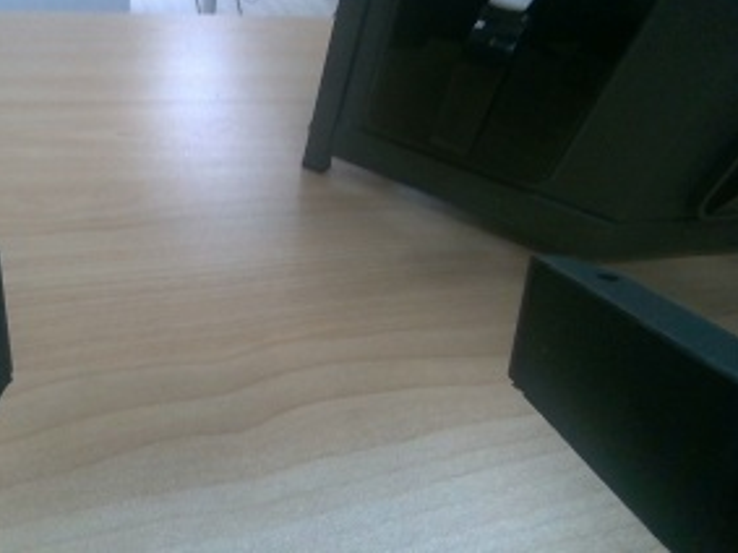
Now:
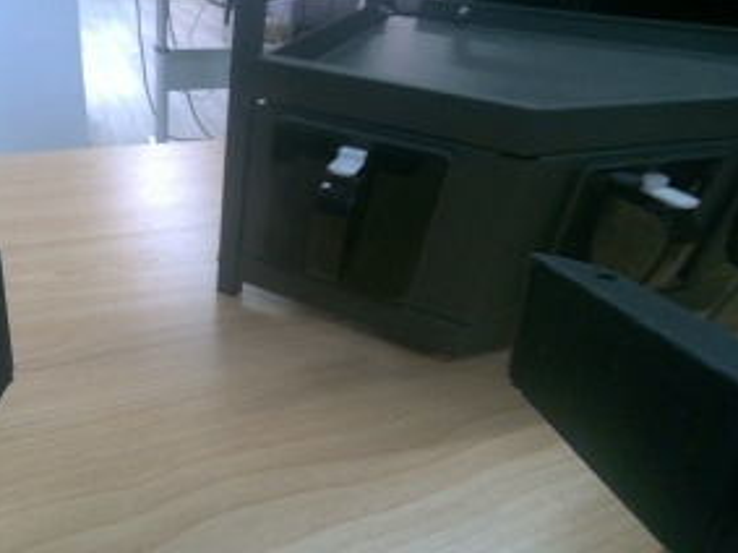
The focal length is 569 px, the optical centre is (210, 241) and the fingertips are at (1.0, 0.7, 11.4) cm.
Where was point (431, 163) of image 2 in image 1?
[627, 0]
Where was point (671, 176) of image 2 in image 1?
out of view
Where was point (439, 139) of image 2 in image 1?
out of view
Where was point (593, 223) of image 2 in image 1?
out of view
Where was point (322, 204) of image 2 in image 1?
[469, 51]
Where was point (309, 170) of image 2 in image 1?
[451, 11]
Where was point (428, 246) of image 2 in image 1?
[592, 117]
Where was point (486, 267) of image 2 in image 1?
[665, 149]
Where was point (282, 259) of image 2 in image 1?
[393, 128]
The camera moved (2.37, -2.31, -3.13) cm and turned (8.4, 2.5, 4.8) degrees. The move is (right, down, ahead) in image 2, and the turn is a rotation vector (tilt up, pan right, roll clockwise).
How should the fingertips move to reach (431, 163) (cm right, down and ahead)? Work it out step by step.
Same point in image 1: (627, 0)
Lens distortion: small
Corrected for the turn = (627, 0) rotated by (-8.4, -2.5, -4.8) degrees = (554, 69)
Shift in x = 554 - 431 = 123 px
Pixels from centre = 554 - 210 = 344 px
Depth = (focal length * move right - pixels from centre * move ahead) / shift = (569 * 2.37 - 344 * (-3.13)) / 123 = (1348.53 - (-1076.72)) / 123 = 2425.25 / 123 = 19.7 cm
Right of the camera = (x - centre x) * depth / focal length = (431 - 210) * 19.7 / 569 = 7.7 cm
Down from the camera = (y - centre y) * depth / focal length = (163 - 241) * 19.7 / 569 = -2.7 cm
Offset = (right, down, depth) - fingertips = (7.7, -2.7, 19.7) - (1.0, 0.7, 11.4) = (6.7, -3.4, 8.3) cm
Would the fingertips close on that exact spot? no
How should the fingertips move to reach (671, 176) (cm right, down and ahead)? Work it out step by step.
Same point in image 1: out of view, so can't triangulate
Depth ~ 20.4 cm
Right of the camera ~ 16.7 cm
Down from the camera ~ -2.4 cm
Offset = (right, down, depth) - fingertips = (16.7, -2.4, 20.4) - (1.0, 0.7, 11.4) = (15.7, -3.1, 9.0) cm
Would the fingertips close on that exact spot? no
